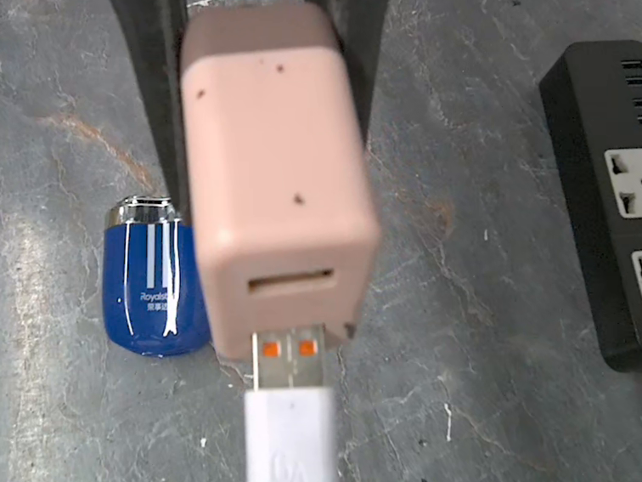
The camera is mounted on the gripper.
Query: depth from camera for the pink adapter at [276, 159]
Result: Close to 78 millimeters.
Query: depth from camera for the USB plug at [291, 422]
Result: Close to 90 millimeters.
Query: depth from camera for point [505, 315]
Result: Close to 294 millimeters.
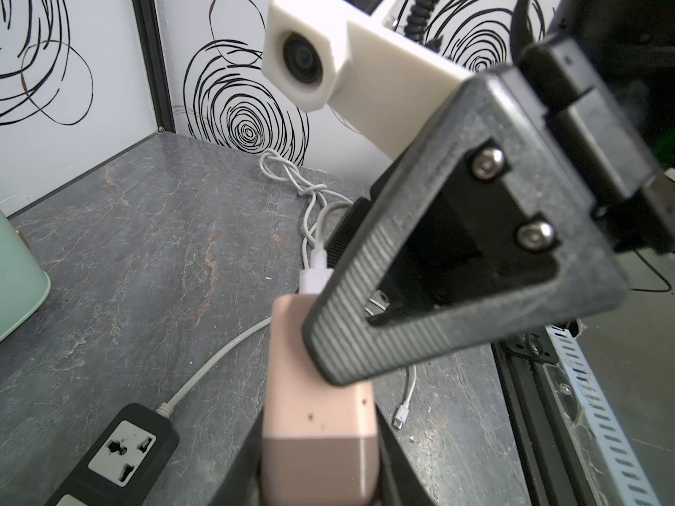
Query: depth from camera for the pink plug adapter at [317, 407]
Result: Close to 65 millimeters.
Query: depth from camera for point [114, 333]
Result: Close to 299 millimeters.
Query: depth from camera for point [161, 354]
Result: Close to 295 millimeters.
